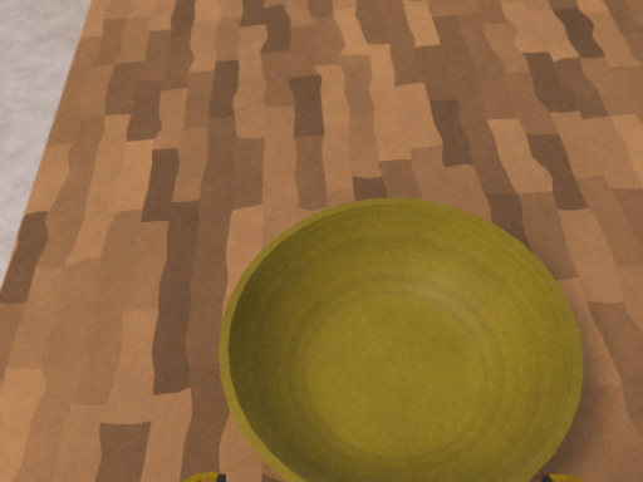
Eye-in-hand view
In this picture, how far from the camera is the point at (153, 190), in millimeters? 277 millimeters or so.
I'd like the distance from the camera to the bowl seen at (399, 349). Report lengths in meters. 0.216 meters.
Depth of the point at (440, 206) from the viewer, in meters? The point at (440, 206) sits about 0.220 meters away.
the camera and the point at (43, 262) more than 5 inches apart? yes
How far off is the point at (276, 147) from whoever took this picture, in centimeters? Depth: 28.8 centimeters.
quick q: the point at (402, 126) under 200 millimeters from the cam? no
